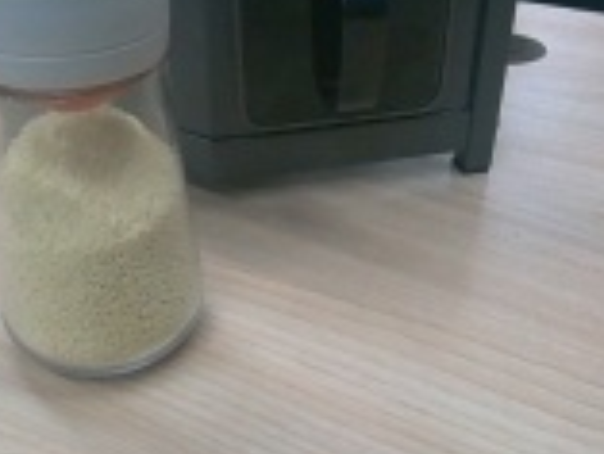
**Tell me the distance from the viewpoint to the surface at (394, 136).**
around 0.397 metres

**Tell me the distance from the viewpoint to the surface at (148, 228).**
around 0.267 metres

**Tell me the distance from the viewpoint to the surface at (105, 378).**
around 0.290 metres

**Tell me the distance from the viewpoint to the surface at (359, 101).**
around 0.352 metres

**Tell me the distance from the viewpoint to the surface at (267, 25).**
around 0.346 metres

